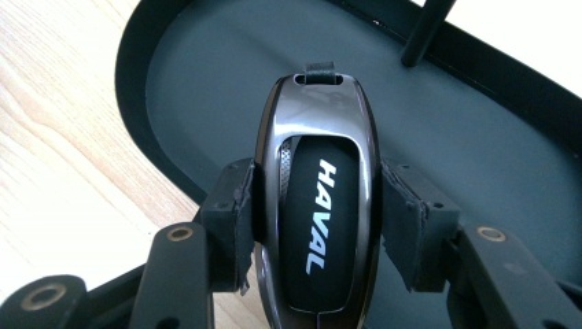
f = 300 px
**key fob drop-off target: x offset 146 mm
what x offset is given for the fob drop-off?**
The x offset is 146 mm.

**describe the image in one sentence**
A two-jaw gripper holds a HAVAL key fob in a shiny metallic case above a dark, rimmed tray on a pale wood-grain surface.

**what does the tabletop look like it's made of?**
It looks like light wood or a wood-look laminate.

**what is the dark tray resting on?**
The tray is on a light wood-grain surface.

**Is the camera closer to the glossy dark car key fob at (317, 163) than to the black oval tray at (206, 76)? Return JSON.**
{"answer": true}

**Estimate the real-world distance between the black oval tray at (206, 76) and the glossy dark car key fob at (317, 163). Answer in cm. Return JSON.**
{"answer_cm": 14.4}

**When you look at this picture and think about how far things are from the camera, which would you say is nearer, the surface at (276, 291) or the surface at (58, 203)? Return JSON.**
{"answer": "surface at (276, 291)"}

